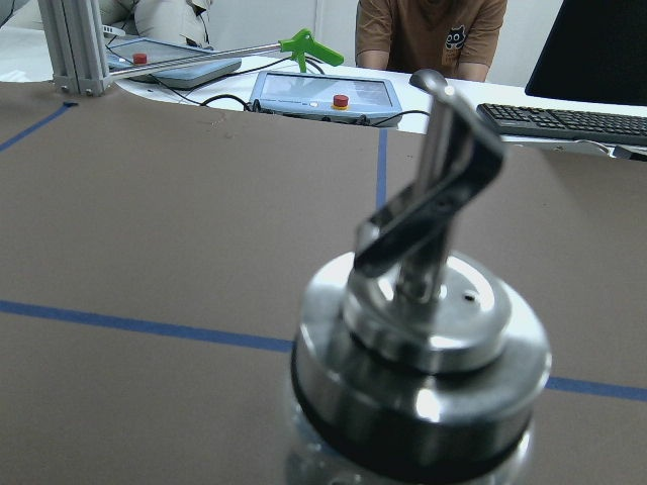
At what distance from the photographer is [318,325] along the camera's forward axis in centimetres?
9.3

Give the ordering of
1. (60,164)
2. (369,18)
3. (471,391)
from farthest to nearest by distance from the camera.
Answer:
(369,18) > (60,164) > (471,391)

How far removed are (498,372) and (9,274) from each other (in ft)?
1.173

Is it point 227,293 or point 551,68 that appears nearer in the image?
point 227,293

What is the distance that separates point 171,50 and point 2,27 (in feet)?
1.839

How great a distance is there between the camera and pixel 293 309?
33.1cm

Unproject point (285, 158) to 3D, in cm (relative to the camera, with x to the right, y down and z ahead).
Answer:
(-4.5, -9.4, 53.1)

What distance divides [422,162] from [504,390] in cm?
4.4

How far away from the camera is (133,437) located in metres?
0.242

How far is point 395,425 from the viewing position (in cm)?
8.0

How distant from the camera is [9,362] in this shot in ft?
0.896

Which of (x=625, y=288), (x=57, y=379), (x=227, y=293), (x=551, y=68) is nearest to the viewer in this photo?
(x=57, y=379)

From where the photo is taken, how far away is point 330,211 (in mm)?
445

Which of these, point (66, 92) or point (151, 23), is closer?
point (66, 92)

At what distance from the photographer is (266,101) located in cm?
89.8

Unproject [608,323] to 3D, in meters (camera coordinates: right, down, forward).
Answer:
(0.213, 0.062, 0.350)

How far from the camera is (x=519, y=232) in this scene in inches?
17.50

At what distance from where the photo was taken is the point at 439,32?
140.1 centimetres

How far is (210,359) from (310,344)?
21.7 centimetres

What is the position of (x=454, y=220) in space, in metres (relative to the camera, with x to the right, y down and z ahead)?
(0.022, -0.003, 0.081)

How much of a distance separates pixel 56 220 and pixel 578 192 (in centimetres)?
53.1

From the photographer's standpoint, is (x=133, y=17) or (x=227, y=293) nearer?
(x=227, y=293)

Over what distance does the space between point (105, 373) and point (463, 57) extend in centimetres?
141.8
